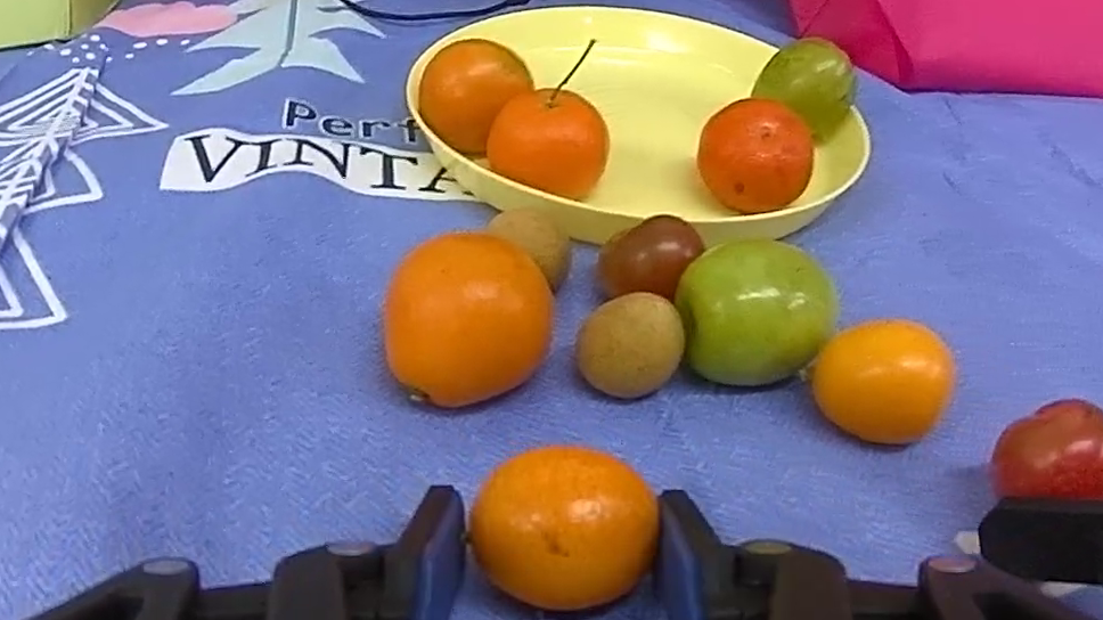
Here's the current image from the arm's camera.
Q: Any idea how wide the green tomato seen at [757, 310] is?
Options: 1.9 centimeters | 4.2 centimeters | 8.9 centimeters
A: 4.2 centimeters
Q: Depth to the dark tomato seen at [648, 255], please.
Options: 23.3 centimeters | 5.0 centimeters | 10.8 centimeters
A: 23.3 centimeters
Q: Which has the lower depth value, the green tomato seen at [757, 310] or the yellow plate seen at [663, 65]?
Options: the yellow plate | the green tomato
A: the green tomato
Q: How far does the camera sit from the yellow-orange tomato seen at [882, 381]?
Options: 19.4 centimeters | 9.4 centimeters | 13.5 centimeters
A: 19.4 centimeters
